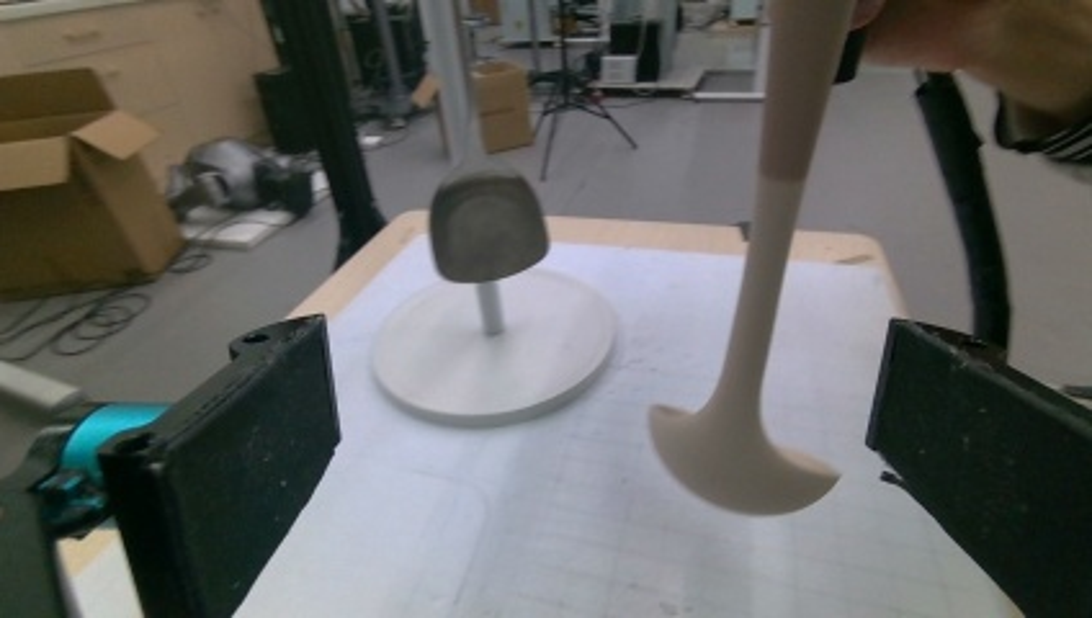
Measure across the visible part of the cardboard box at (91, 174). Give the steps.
Real span: about 70.1 cm
Edges: (91, 73), (91, 287)
Span in the image = 287 - 73 = 214 px
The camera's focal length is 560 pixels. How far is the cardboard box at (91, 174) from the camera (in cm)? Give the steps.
Distance = focal length * real span / span in the image = 560 * 70.1 / 214 = 183.4 cm
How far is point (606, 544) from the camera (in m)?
0.322
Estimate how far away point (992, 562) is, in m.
0.069
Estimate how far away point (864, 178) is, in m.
2.267
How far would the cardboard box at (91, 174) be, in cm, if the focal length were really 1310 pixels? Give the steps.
Distance = focal length * real span / span in the image = 1310 * 70.1 / 214 = 429.1 cm
